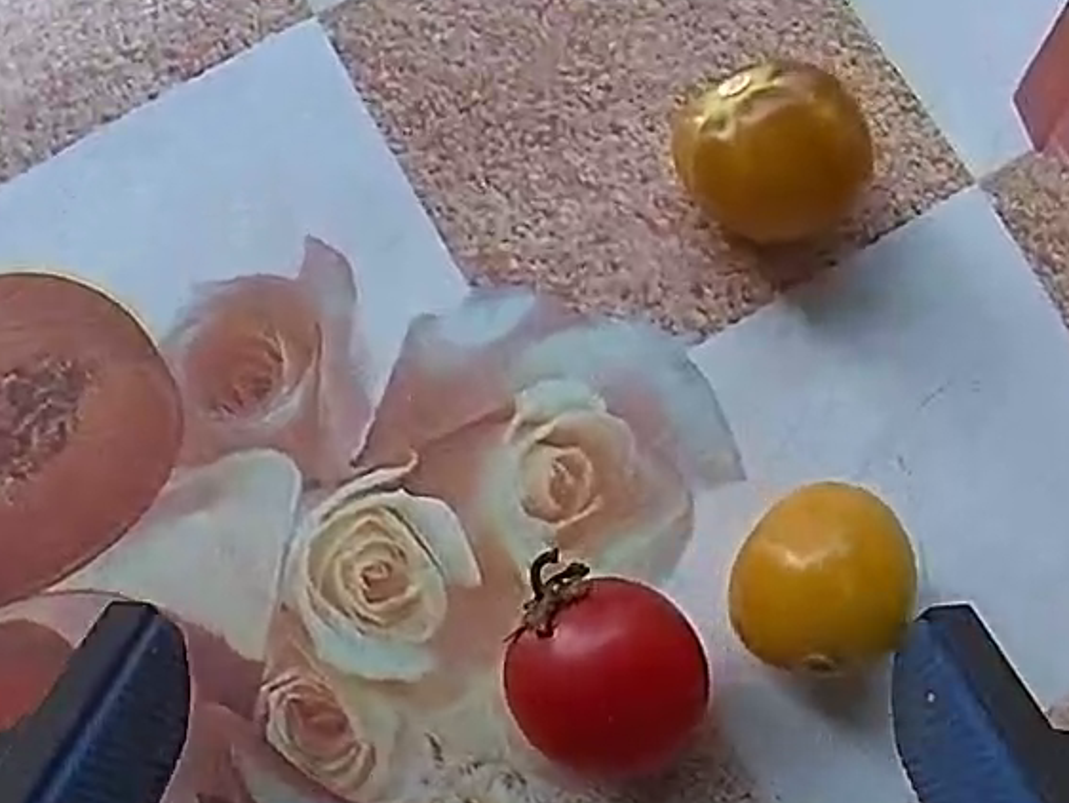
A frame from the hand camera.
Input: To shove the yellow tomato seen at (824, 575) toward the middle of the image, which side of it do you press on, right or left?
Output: right
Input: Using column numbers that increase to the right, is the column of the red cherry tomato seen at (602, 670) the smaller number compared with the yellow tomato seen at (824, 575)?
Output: yes
